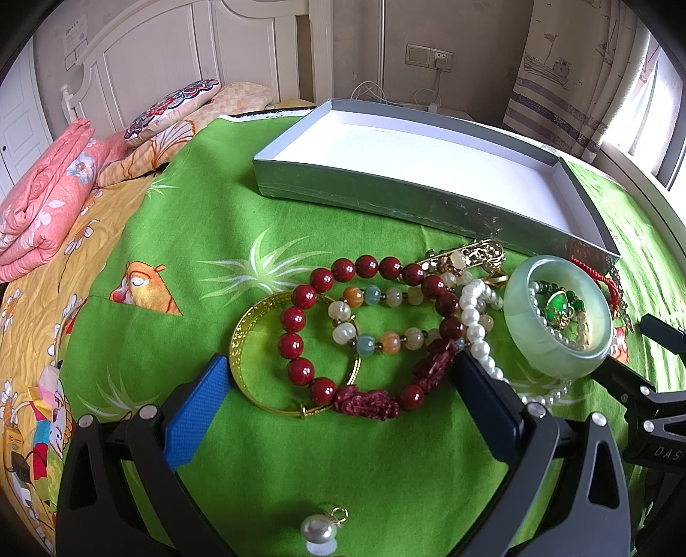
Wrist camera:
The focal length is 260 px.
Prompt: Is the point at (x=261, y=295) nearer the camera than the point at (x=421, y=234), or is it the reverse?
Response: The point at (x=261, y=295).

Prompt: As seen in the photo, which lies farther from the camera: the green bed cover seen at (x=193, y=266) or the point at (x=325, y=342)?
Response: The green bed cover seen at (x=193, y=266).

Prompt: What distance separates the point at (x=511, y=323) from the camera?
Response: About 11.1 cm.

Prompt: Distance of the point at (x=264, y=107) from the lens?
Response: About 74.0 cm.

